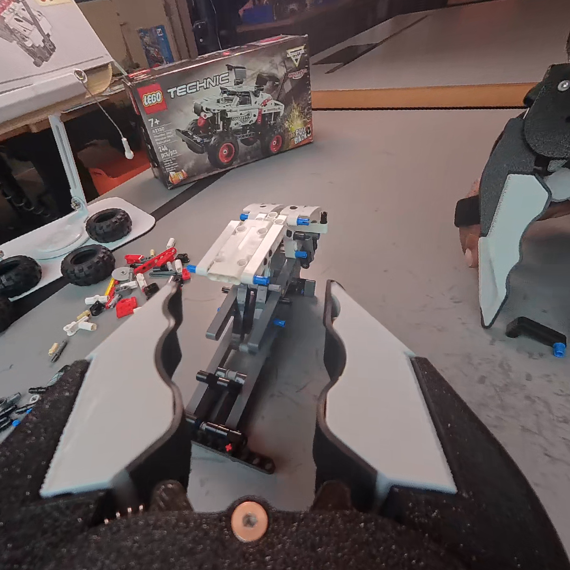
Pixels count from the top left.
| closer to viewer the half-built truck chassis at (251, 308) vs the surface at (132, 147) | The half-built truck chassis at (251, 308) |
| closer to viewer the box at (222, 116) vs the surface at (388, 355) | The surface at (388, 355) |
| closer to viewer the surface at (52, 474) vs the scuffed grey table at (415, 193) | The surface at (52, 474) |
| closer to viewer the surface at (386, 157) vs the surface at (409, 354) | The surface at (409, 354) |
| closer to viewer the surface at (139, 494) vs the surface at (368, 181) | The surface at (139, 494) |
